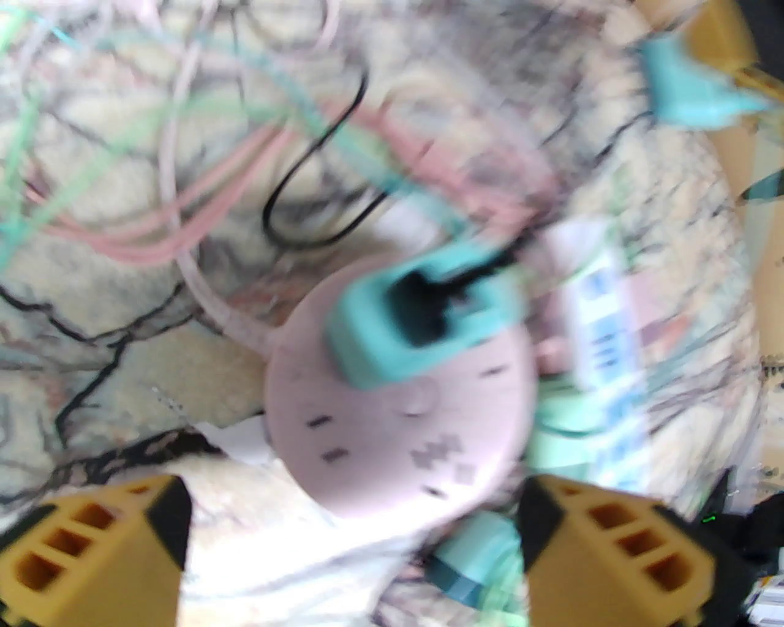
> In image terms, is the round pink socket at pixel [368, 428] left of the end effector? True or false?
False.
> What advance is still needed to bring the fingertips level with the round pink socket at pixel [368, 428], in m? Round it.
About 0.04 metres.
